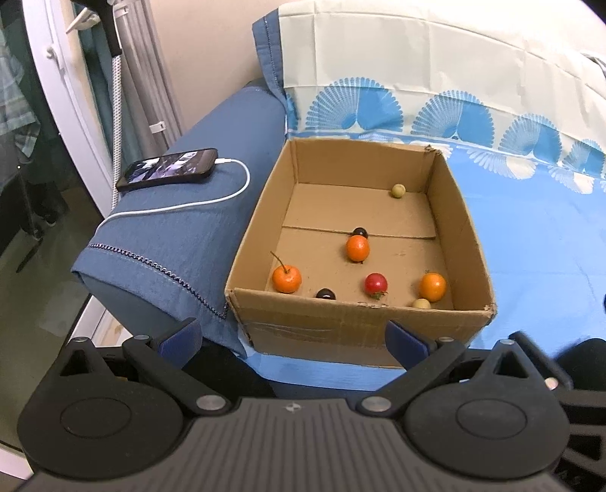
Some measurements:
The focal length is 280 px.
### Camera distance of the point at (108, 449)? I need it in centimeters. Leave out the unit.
3.7

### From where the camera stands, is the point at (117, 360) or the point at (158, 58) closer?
point at (117, 360)

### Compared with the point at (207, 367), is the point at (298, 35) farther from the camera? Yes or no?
yes

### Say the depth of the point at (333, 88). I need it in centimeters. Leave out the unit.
64.8

